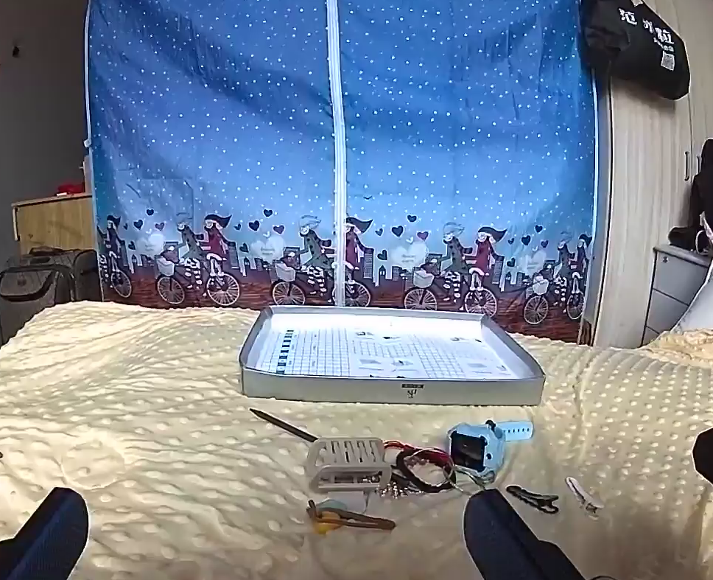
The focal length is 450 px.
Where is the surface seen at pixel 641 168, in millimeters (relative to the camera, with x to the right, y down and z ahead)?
(947, -431, 1241)

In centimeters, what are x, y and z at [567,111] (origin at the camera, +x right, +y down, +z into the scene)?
(63.3, -53.9, 116.5)

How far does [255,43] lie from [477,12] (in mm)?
632

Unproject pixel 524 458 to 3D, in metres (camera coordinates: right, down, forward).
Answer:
(0.166, 0.152, 0.392)

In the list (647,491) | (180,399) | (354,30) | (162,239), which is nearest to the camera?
(647,491)

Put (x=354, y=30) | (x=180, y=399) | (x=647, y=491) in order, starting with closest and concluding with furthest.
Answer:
(x=647, y=491) → (x=180, y=399) → (x=354, y=30)

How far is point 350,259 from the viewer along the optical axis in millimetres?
1225

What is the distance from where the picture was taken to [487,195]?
119.4 centimetres

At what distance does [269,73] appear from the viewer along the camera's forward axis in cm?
114.3

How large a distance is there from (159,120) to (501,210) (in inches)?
39.31

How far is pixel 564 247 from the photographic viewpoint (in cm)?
125.9

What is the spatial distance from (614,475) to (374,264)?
3.034 feet

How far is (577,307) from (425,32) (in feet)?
3.034

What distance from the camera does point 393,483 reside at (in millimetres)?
344

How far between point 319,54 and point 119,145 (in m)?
0.645

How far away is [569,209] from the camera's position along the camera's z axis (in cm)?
122.8

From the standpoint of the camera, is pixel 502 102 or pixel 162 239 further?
pixel 162 239

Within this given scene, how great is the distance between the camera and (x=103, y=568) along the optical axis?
0.557ft

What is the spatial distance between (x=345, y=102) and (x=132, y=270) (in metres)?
0.809

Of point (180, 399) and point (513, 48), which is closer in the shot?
point (180, 399)

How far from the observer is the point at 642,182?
1253mm

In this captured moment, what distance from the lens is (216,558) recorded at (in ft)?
0.679
